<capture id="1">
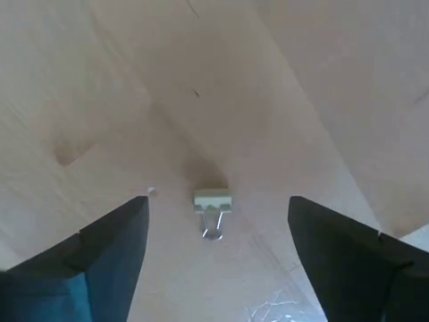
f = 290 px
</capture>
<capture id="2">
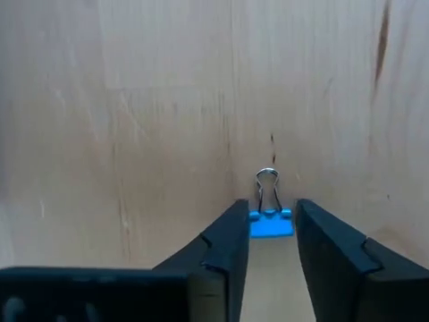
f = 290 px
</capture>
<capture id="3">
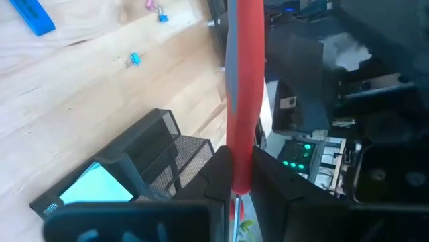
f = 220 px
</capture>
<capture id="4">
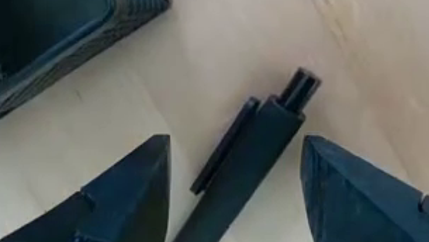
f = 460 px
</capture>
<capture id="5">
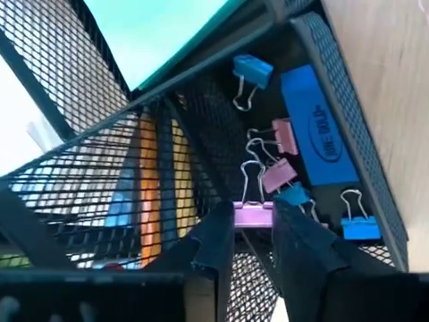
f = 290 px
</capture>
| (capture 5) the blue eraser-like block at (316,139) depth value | 0.118 meters |
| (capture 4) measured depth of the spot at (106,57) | 0.113 meters |
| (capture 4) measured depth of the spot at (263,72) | 0.109 meters |
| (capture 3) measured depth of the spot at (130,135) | 0.317 meters |
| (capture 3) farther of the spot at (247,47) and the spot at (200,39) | the spot at (200,39) |
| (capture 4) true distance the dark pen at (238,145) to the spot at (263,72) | 0.019 meters |
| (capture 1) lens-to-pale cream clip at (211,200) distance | 0.120 meters |
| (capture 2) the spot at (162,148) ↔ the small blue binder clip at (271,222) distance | 0.046 meters |
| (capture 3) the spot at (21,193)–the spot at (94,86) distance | 0.145 meters |
